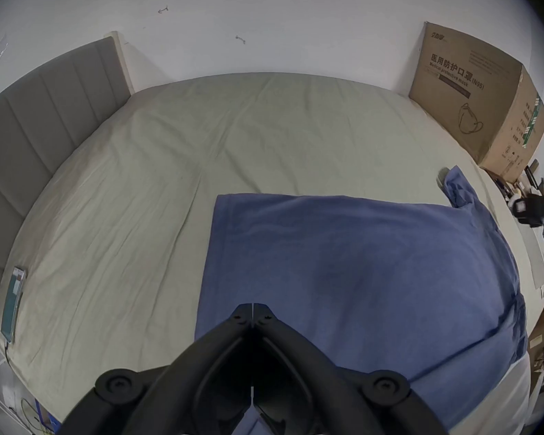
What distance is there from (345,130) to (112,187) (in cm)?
51.1

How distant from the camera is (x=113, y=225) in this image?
236 mm

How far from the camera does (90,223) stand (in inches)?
9.24

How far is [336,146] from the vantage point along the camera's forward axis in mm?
366

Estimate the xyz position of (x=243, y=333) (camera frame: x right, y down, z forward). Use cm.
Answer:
(-1.2, 5.3, 7.9)

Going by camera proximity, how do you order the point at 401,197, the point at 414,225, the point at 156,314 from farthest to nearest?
the point at 401,197, the point at 414,225, the point at 156,314

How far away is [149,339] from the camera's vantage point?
0.502 feet

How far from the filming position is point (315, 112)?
460 millimetres

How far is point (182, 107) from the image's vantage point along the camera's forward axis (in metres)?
0.481

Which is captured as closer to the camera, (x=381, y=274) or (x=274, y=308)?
(x=274, y=308)

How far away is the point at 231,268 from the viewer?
0.690 feet

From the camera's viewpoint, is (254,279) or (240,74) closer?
(254,279)

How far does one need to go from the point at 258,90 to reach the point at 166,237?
1.836ft

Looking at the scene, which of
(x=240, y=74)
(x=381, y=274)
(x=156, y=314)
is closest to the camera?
(x=156, y=314)

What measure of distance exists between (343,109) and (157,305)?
618 mm

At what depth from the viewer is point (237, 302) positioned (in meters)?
0.188

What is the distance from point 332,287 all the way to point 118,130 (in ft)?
2.218

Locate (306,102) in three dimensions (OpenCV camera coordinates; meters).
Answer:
(0.106, -0.336, 0.505)

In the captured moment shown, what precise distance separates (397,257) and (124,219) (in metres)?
0.402

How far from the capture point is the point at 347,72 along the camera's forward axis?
754 mm

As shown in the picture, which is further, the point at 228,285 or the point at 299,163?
the point at 299,163

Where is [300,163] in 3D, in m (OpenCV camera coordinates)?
(0.050, -0.092, 0.325)

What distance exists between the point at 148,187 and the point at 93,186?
16.3 cm
